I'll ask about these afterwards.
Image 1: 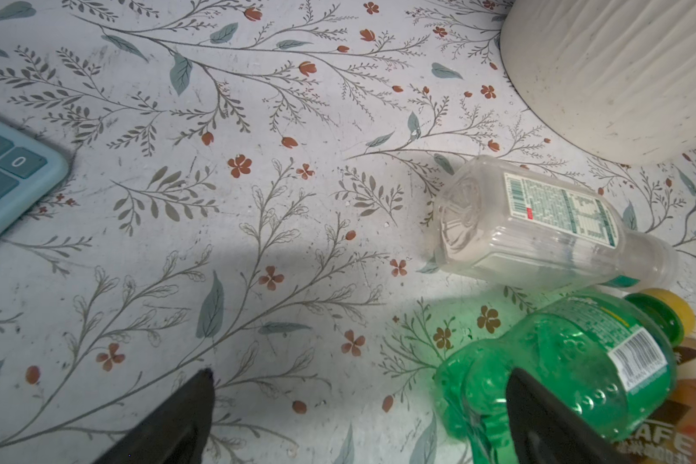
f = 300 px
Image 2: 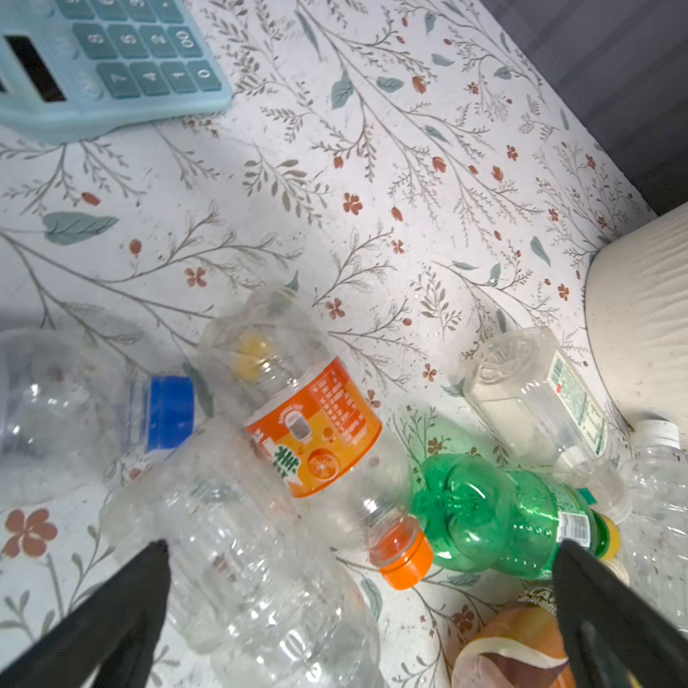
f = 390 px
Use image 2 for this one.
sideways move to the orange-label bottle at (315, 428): Left 0.7 inches
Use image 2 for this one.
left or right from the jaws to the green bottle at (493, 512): Right
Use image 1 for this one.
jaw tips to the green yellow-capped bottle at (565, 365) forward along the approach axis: 1.2 inches
